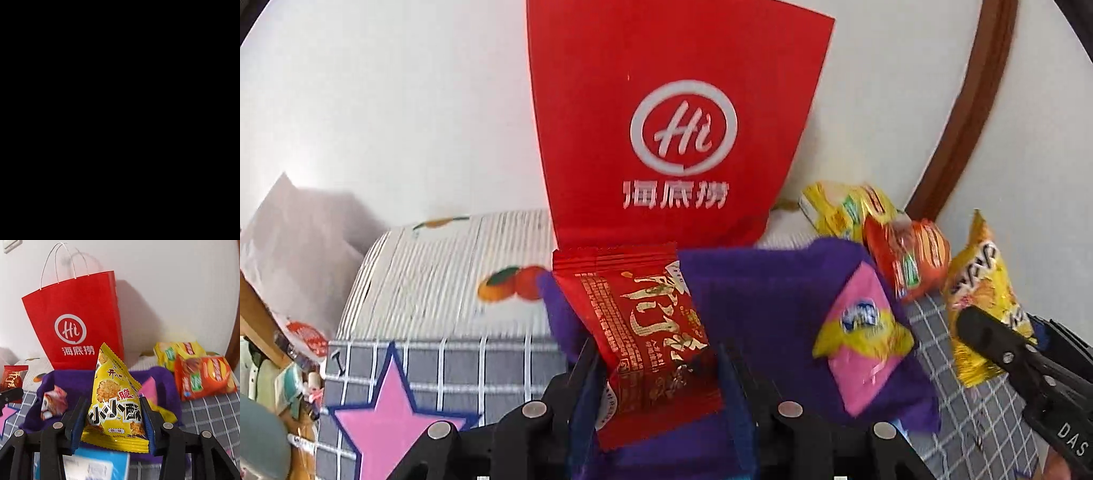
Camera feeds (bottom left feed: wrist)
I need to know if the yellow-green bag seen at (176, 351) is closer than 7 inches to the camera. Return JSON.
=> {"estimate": false}
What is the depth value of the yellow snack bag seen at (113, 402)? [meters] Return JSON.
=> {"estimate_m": 0.084}
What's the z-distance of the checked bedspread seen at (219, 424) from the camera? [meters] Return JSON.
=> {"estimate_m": 0.221}
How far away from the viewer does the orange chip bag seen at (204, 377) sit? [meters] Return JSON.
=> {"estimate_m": 0.280}
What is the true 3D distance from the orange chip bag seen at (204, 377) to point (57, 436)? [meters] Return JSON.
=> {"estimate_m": 0.326}
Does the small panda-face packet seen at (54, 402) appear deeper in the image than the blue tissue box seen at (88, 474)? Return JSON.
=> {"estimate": true}
